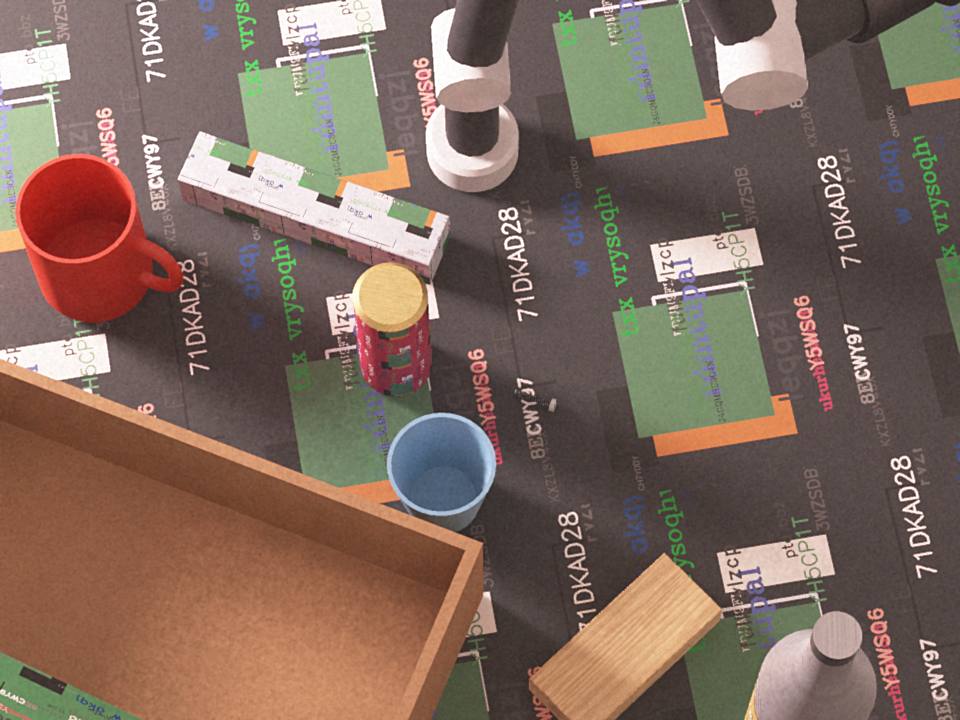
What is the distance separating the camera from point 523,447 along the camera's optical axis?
6.913 feet

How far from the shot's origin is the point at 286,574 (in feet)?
6.786

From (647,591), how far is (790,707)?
0.235 m

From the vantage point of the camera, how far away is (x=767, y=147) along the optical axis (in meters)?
2.197

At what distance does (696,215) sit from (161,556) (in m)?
0.480

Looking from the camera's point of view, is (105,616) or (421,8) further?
(421,8)

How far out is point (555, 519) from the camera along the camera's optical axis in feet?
6.844

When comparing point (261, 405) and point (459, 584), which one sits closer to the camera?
point (459, 584)

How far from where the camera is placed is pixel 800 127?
220.3 centimetres

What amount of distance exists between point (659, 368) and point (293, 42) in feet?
1.284

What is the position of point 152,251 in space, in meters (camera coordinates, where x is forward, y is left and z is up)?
(2.064, 0.236, 0.078)

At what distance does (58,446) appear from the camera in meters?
2.106

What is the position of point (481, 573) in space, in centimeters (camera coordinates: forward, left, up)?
(200.7, -0.1, -15.0)

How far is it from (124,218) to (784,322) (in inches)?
19.77

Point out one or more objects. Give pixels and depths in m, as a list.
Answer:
- can (393, 329): 2.001 m
- box (313, 206): 2.138 m

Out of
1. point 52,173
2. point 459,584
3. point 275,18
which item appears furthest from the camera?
point 275,18

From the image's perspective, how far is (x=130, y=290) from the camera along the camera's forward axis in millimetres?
2123

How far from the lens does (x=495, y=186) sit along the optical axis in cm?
218.6
